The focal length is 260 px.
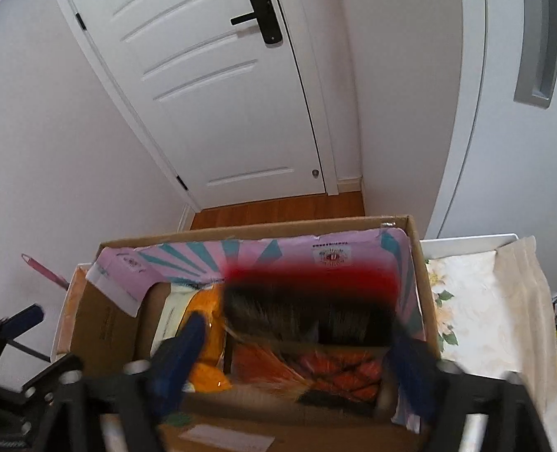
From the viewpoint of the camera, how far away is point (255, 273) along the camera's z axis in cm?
22.8

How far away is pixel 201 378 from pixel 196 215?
55.55 inches

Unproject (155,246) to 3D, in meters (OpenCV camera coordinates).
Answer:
(-0.116, 0.017, 0.219)

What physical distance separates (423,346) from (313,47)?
36.92 inches

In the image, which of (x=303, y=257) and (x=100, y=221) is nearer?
(x=303, y=257)

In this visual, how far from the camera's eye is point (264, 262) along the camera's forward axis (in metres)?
0.21

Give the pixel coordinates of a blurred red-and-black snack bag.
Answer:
(311, 309)

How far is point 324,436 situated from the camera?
0.14 metres

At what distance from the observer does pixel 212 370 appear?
0.18m

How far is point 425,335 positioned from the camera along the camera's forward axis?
0.372 ft

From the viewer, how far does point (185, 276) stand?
26.1 cm

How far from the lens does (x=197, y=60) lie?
780 mm

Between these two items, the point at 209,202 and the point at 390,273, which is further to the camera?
the point at 209,202

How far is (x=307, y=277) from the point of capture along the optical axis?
0.717ft

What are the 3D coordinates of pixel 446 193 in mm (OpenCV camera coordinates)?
(156, -34, 199)

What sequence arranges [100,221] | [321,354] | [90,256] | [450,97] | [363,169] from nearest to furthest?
[450,97] → [321,354] → [90,256] → [100,221] → [363,169]

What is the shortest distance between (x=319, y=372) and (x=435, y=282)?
0.481ft

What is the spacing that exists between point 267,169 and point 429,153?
1.06 m
